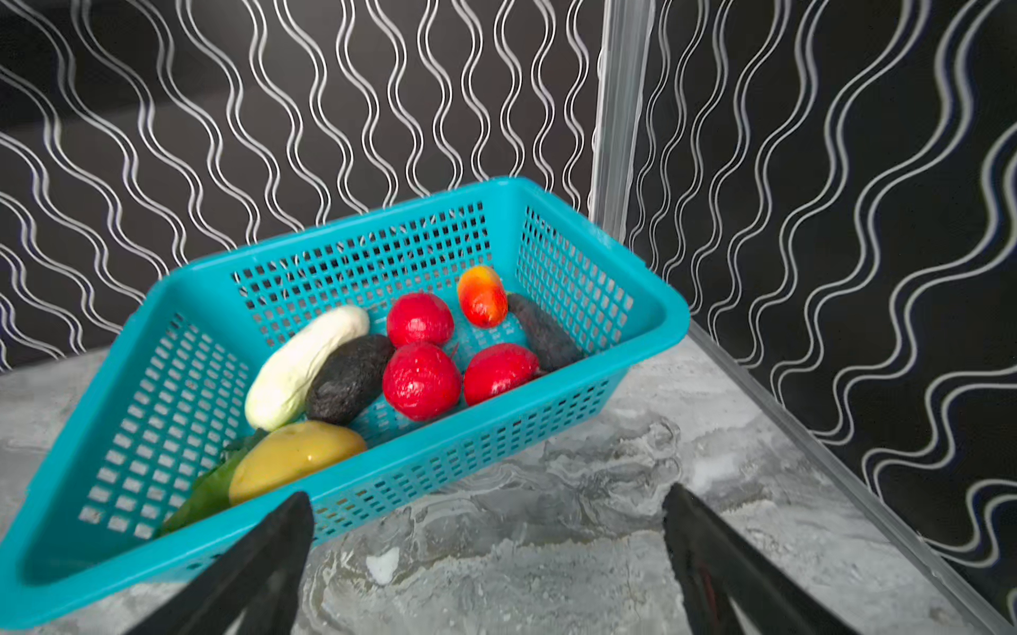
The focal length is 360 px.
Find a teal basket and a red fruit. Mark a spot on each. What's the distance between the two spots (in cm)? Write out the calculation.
Teal basket: pixel (157, 417), depth ≈ 23.7 cm
Red fruit: pixel (421, 382), depth ≈ 25.9 cm
Gap across the image ≈ 17.3 cm
Depth gap = 25.9 − 23.7 = 2.2 cm
Total distance = √(gap across the image² + depth gap²) = √(17.3² + 2.2²) = 17.4 cm
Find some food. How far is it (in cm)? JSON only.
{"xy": [277, 393], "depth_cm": 28.0}
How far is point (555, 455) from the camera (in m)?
0.27
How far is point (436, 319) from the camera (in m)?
0.31
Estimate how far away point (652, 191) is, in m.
0.44
